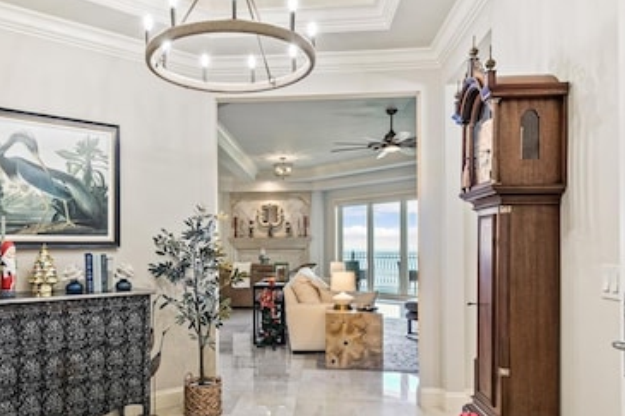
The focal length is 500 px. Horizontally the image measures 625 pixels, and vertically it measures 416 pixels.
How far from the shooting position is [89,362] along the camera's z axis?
2885 millimetres

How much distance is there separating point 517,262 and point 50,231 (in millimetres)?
2834

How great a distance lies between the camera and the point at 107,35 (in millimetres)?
3552

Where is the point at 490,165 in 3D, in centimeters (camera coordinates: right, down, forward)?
(73, -17, 219)

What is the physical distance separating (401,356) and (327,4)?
3802mm

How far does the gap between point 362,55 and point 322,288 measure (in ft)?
9.53

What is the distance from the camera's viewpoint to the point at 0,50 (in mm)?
3108

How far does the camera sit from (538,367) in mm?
2116

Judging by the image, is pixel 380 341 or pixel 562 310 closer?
pixel 562 310

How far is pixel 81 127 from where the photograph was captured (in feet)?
11.2

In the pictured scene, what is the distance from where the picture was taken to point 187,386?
3551 millimetres

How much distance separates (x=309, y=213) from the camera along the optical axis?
11325 mm

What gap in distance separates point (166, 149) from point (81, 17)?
1081mm

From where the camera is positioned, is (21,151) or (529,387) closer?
(529,387)

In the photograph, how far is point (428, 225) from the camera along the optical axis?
163 inches

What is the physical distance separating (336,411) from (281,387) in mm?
781

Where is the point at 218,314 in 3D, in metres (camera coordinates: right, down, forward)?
(-0.73, 0.82, 3.71)

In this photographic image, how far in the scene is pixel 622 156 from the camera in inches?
56.4

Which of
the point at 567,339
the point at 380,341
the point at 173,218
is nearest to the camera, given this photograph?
the point at 567,339

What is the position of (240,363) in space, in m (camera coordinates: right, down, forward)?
(-0.80, 1.71, 5.25)

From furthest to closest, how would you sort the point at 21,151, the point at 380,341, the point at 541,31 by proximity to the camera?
the point at 380,341 > the point at 21,151 > the point at 541,31

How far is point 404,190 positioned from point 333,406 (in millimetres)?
6741

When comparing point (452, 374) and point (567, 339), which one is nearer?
point (567, 339)
